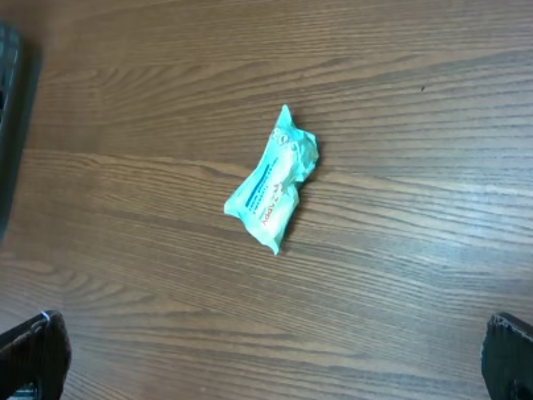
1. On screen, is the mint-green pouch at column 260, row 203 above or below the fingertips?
In the picture, the mint-green pouch at column 260, row 203 is above the fingertips.
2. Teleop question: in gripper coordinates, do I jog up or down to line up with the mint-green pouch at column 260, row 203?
To aim directly at the mint-green pouch at column 260, row 203, the end effector must shift, in its own frame, down.
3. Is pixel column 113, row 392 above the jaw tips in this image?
No.
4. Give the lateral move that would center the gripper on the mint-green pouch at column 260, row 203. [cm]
Compared with the fingertips, the mint-green pouch at column 260, row 203 sits off to the side by 1.5 centimeters left.
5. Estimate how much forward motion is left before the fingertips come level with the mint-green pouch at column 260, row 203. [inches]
The approach-axis offset between the TCP and the mint-green pouch at column 260, row 203 is 11.8 inches.
